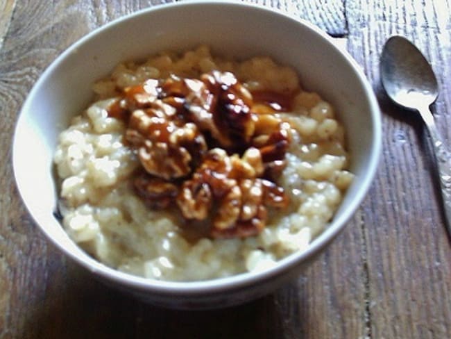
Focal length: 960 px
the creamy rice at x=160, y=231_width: 0.109 m
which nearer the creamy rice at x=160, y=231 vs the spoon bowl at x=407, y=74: the creamy rice
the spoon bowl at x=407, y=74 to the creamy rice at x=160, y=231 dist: 0.157 m
